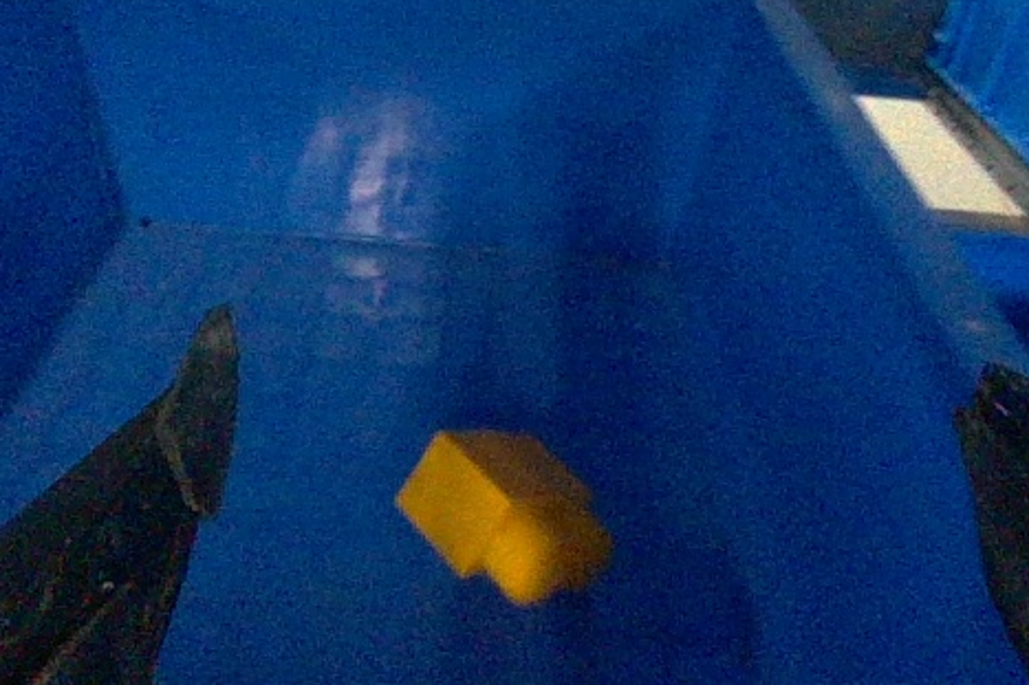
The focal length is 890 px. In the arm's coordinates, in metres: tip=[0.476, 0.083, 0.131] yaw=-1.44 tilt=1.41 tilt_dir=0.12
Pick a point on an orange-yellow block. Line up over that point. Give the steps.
Orange-yellow block: pixel (490, 498)
Spot straight below the gripper: below the picture
Gap right in the picture ≈ -0.007 m
Gap up in the picture ≈ 0.099 m
Picture right, in the arm's axes = (cos(yaw), sin(yaw)) = (cos(-1.44), sin(-1.44)) = (0.130, -0.991)
Picture up, in the arm's axes = (-sin(yaw), cos(yaw)) = (0.991, 0.130)
Move = gap right × picture right + gap up × picture up = -0.007 × (0.130, -0.991) + 0.099 × (0.991, 0.130) = (0.097, 0.020) m
Target = tip + move = (0.476, 0.083) + (0.097, 0.020) = (0.573, 0.103) m
Length of the move = √(0.097² + 0.020²) = 0.099 m
Lined up before moving (within 0.02 m)? 0.099 ≥ 0.02, so no
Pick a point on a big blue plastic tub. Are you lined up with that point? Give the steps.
Big blue plastic tub: pixel (585, 203)
Spot straight below the gripper: below the picture
Gap right in the picture ≈ 0.043 m
Gap up in the picture ≈ 0.306 m
Picture right, in the arm's axes = (cos(yaw), sin(yaw)) = (cos(-1.44), sin(-1.44)) = (0.130, -0.991)
Picture up, in the arm's axes = (-sin(yaw), cos(yaw)) = (0.991, 0.130)
Move = gap right × picture right + gap up × picture up = 0.043 × (0.130, -0.991) + 0.306 × (0.991, 0.130) = (0.309, -0.003) m
Target = tip + move = (0.476, 0.083) + (0.309, -0.003) = (0.785, 0.080) m
Length of the move = √(0.309² + (-0.003)²) = 0.309 m
Lined up (within 0.02 m)? 0.309 ≥ 0.02, so no
